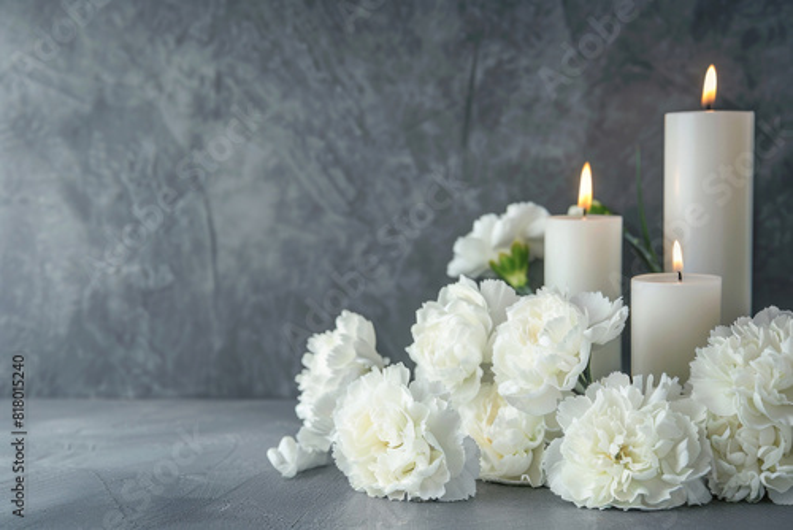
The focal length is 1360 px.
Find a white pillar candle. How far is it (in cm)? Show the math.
Pixel: (711, 197)
Opposite edges: (714, 70), (724, 321)
Size in the image = √((724 − 714)² + (321 − 70)²) = 251 px
Real size ≈ 18.0 cm
Distance from the camera = focal length × real size / size in the image = 1360 × 18.0 / 251 = 97.5 cm
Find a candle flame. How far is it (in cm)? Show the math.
Pixel: (586, 188)
Opposite edges: (584, 210), (587, 162)
Size in the image = √((587 − 584)² + (210 − 162)²) = 48 px
Real size ≈ 3.5 cm
Distance from the camera = focal length × real size / size in the image = 1360 × 3.5 / 48 = 99.2 cm
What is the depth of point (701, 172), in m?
0.98
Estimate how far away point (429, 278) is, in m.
1.22
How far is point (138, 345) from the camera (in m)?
1.24
